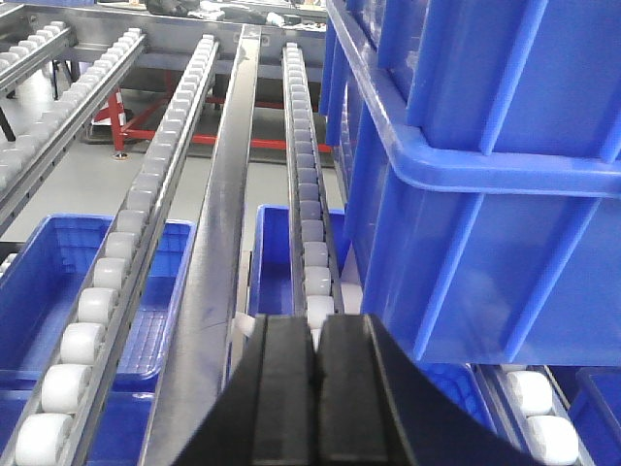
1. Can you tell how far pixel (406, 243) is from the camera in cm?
About 28.0 cm
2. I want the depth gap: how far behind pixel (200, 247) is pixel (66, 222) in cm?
About 86.1 cm
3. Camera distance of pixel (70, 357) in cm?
About 32.2 cm
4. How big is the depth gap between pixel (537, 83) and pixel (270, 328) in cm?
About 13.0 cm
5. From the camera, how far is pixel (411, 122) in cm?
About 27.0 cm
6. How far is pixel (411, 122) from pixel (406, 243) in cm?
About 6.9 cm
